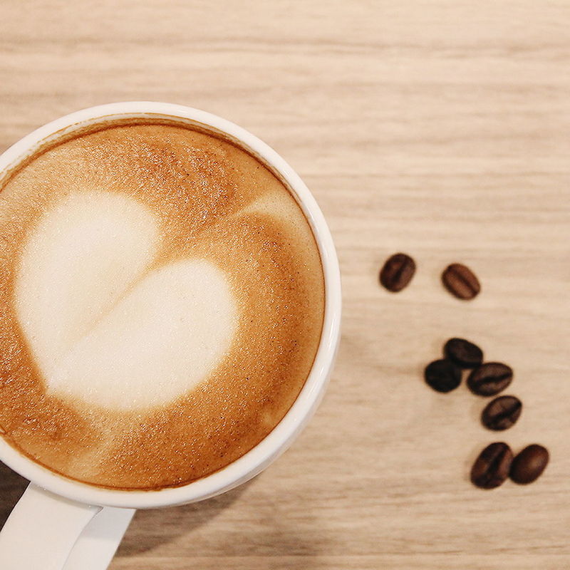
Nearer to camera: the roasted coffee bean at x=491, y=466, or the surface at x=116, y=392?
The surface at x=116, y=392.
Now find how far the surface at x=332, y=410 is from the roasted coffee bean at x=491, y=466.
38 mm.
Find which of the surface at x=433, y=348 and the surface at x=187, y=184 lies farther from the camera.
The surface at x=433, y=348.
For this image, is the surface at x=332, y=410 less than 370 mm away from the camera? (yes/no)
Yes.
